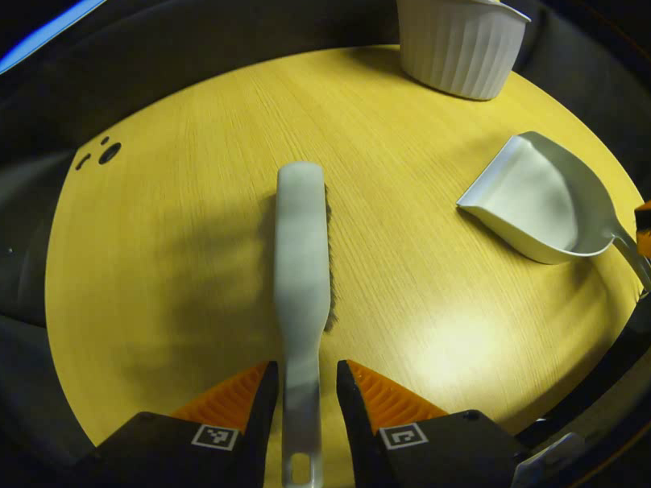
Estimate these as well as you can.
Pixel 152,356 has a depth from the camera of 16.0cm.
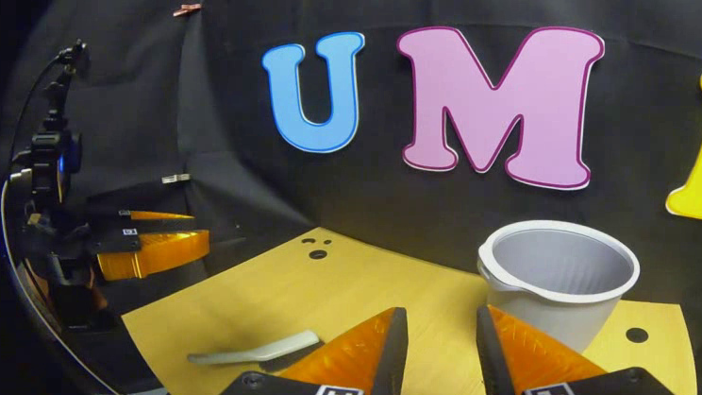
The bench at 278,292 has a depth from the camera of 62.6cm.
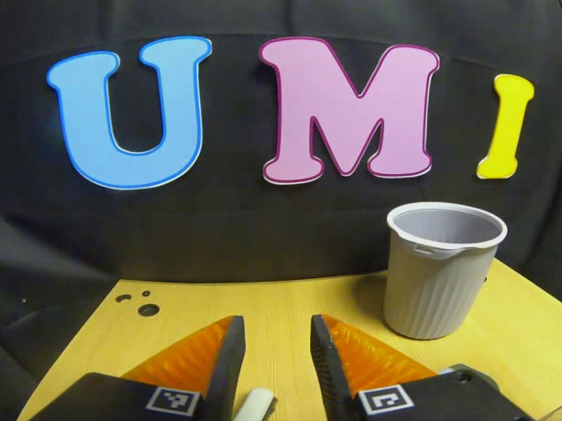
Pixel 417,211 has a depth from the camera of 41.7cm.
